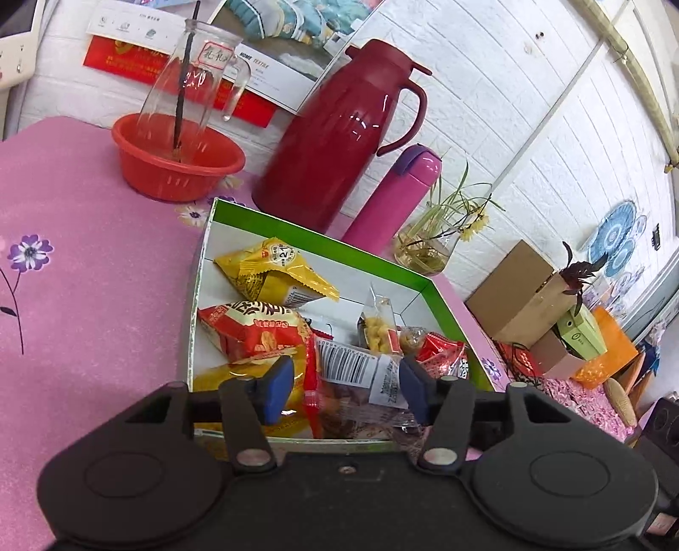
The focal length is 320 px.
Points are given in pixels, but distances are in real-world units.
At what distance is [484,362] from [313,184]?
14.94 inches

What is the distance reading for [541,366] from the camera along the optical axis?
834 millimetres

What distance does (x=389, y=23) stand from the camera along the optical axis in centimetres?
36.0

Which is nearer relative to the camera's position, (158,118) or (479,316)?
(158,118)

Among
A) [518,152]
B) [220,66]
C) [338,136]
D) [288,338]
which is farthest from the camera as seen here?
[518,152]

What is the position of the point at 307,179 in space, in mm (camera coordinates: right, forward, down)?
(-53, 409, -151)

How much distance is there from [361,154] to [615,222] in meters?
1.020

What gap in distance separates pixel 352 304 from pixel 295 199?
0.170 metres

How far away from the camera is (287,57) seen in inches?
14.01

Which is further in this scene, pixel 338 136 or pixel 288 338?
pixel 338 136

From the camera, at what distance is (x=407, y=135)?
1.265 ft

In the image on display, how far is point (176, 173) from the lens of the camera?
0.916ft

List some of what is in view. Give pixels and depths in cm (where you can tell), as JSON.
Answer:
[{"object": "red pack", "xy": [251, 329], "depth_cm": 20.0}, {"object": "glass jug", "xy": [161, 106]}, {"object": "red thermos", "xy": [340, 140], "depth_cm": 38.4}, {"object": "green-rimmed white box", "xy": [295, 230], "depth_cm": 29.2}, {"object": "plant", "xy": [429, 246], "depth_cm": 53.5}, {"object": "pink flask", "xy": [395, 199], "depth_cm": 41.9}]

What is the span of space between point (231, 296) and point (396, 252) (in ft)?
1.159

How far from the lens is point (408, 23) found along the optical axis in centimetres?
36.2

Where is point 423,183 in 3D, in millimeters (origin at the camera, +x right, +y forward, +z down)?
(104, 405, -146)

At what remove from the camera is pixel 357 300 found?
379mm

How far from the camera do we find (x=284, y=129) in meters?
0.449
